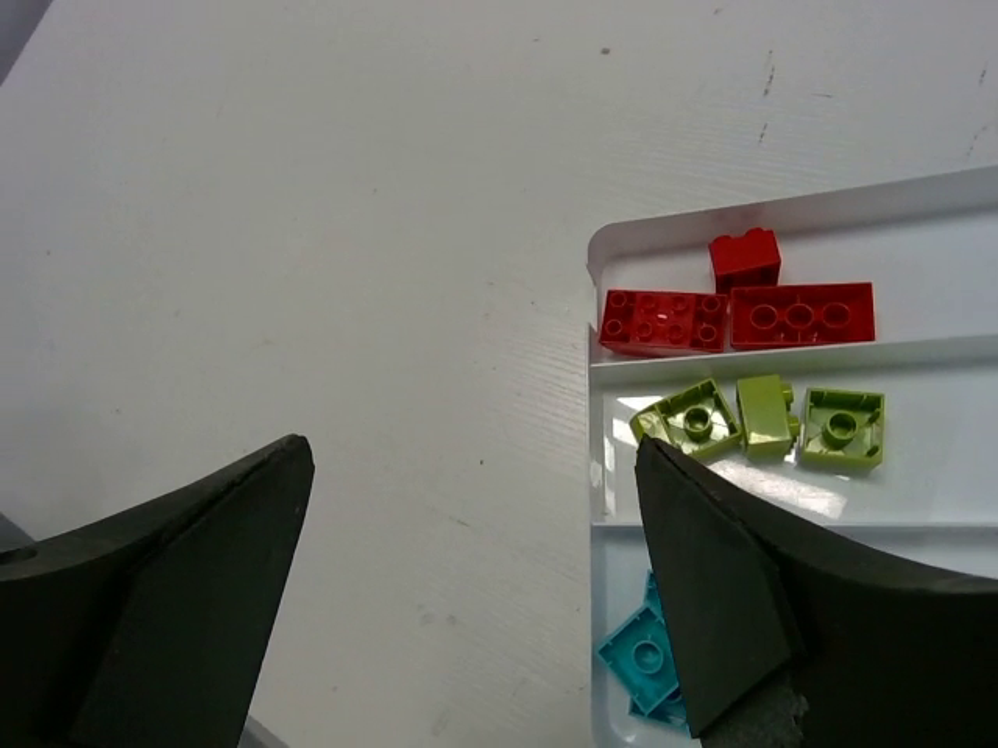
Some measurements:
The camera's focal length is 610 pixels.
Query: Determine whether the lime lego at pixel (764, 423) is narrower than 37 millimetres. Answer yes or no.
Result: Yes.
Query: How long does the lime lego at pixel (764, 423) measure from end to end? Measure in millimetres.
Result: About 40 millimetres.
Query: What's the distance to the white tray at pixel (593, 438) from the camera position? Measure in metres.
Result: About 0.330 metres.
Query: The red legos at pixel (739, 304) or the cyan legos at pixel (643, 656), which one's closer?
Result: The cyan legos.
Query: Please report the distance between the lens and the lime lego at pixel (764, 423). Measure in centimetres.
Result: About 27.7 centimetres.
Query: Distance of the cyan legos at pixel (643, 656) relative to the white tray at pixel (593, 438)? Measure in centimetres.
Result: About 11.1 centimetres.
